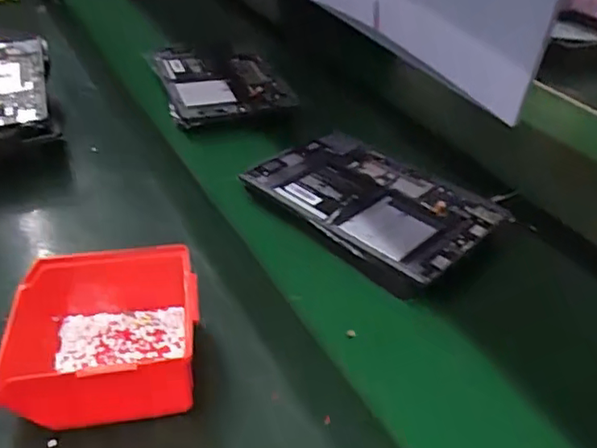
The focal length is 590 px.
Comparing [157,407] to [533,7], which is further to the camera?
[533,7]

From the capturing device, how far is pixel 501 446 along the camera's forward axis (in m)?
0.457

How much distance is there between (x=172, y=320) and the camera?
50.5 centimetres

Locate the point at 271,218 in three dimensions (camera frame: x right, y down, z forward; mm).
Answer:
(-28, -6, 622)

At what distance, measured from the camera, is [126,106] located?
0.864 metres

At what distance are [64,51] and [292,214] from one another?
573mm

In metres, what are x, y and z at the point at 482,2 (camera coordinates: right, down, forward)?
(0.285, -0.345, 0.899)

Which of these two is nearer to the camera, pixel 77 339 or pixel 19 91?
pixel 77 339

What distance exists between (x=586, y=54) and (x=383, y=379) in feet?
3.012

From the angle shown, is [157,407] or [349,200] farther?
[349,200]

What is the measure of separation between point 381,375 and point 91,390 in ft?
0.742

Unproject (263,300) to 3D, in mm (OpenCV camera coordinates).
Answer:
(-32, 70, 537)

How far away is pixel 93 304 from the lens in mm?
494

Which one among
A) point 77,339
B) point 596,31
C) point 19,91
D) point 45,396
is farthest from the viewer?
point 596,31

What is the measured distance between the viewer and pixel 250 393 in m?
0.466

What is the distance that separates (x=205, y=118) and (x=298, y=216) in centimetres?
25.3

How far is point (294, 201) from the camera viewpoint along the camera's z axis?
62.4 centimetres

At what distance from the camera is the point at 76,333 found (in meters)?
0.487

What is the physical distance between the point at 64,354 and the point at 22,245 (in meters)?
0.224

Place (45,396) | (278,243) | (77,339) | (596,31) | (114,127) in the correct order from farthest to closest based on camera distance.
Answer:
(596,31), (114,127), (278,243), (77,339), (45,396)

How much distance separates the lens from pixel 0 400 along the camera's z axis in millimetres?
387

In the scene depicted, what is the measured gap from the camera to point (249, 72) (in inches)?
35.11

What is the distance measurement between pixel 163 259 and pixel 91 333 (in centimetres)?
8.5
